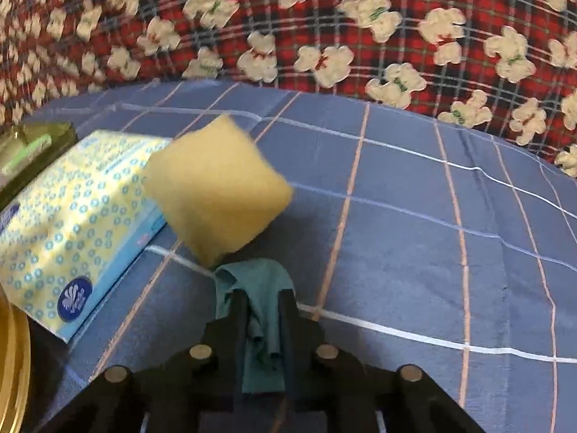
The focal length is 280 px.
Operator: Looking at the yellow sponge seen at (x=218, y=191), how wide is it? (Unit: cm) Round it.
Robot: about 6 centimetres
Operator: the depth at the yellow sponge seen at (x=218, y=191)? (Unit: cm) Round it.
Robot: about 13 centimetres
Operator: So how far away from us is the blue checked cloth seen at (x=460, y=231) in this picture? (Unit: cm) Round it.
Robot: about 16 centimetres
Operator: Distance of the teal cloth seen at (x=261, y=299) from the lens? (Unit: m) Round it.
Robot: about 0.11 metres
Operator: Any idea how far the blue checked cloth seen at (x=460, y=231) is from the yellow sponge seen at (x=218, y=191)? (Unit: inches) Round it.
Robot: about 7 inches
